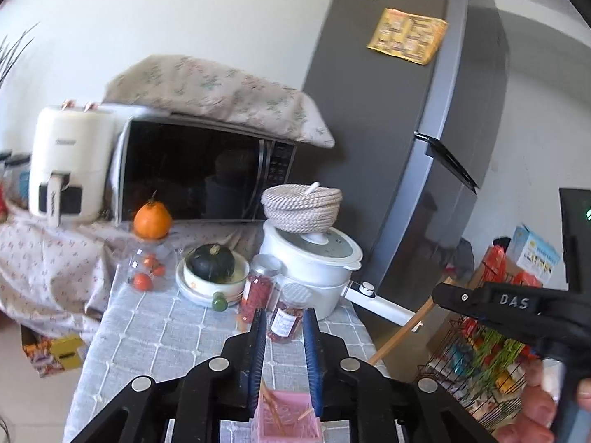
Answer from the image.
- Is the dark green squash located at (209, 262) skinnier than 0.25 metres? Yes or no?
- yes
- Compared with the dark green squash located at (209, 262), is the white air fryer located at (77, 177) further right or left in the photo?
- left
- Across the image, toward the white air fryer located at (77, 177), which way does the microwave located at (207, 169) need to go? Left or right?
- left
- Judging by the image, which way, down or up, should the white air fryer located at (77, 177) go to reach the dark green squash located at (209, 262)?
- down
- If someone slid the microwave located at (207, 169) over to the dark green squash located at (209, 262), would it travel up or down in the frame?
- down
